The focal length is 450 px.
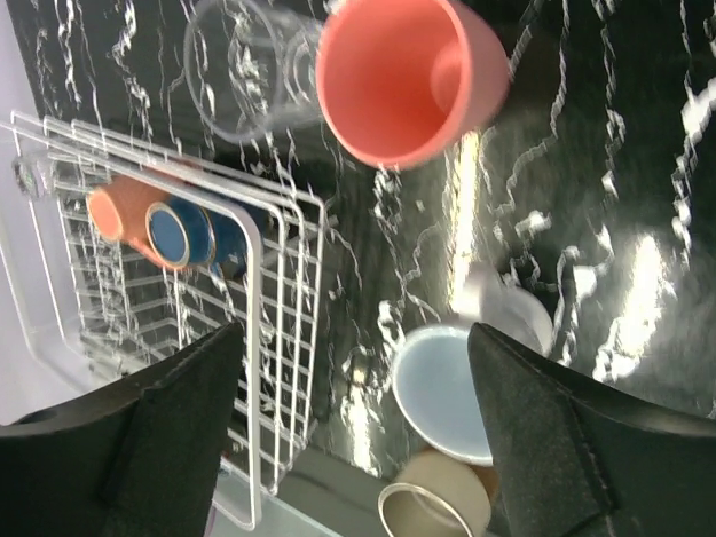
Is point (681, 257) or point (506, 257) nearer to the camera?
point (681, 257)

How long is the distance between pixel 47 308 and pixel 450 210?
69.4 cm

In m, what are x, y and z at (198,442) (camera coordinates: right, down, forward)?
(-0.038, 0.042, 0.107)

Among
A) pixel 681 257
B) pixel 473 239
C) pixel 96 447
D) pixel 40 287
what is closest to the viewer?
pixel 96 447

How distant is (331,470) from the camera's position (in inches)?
19.40

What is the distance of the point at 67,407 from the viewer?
0.083 m

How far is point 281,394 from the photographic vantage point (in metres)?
0.499

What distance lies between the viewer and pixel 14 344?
0.684m

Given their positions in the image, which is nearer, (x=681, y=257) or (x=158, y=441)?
(x=158, y=441)

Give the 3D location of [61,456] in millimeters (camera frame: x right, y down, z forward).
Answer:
(-39, 25, 58)

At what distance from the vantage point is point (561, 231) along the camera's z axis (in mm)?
282

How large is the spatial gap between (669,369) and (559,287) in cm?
8.0

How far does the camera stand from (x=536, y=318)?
0.979 ft

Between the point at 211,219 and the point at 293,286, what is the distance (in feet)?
0.384

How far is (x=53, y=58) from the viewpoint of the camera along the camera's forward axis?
0.533 m

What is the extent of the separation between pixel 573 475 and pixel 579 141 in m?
0.234

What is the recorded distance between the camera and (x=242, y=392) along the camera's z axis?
524 mm

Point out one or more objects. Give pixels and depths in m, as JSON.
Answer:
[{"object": "pale mug", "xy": [457, 386], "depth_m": 0.293}, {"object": "tumbler", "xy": [406, 78], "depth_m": 0.268}]
